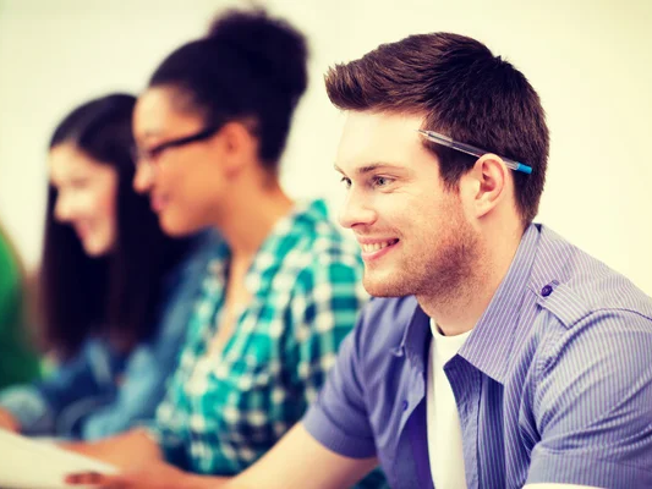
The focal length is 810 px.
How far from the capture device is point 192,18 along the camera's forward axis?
2.56 metres

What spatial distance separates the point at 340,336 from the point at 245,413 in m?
0.26

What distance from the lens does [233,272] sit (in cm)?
194

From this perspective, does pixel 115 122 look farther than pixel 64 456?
Yes

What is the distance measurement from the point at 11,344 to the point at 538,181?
194cm

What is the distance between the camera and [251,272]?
1.78 metres

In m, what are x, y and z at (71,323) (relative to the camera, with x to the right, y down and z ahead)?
(-0.75, 0.23, 2.40)

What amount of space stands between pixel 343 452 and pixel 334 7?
1.22 m

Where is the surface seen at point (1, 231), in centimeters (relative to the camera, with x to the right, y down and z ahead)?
(-102, -4, 257)

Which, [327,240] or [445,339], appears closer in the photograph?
[445,339]

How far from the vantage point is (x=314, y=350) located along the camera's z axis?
5.15 ft

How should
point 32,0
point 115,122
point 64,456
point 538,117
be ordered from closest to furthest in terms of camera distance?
1. point 538,117
2. point 64,456
3. point 115,122
4. point 32,0

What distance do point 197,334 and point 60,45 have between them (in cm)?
144

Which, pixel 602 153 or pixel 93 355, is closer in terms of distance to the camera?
pixel 602 153

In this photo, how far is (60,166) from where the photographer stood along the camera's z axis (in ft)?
7.43

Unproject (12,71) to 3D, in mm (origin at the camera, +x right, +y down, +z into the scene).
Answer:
(-1136, -628, 2961)

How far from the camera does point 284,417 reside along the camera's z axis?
1634 mm

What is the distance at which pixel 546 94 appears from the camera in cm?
147

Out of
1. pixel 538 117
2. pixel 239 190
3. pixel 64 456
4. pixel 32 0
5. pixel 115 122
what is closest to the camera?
pixel 538 117

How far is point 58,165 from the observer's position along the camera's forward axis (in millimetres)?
2275

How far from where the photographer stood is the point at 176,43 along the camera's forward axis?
259 centimetres

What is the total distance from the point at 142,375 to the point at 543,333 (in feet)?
4.54

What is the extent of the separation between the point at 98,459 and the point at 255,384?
1.76 ft
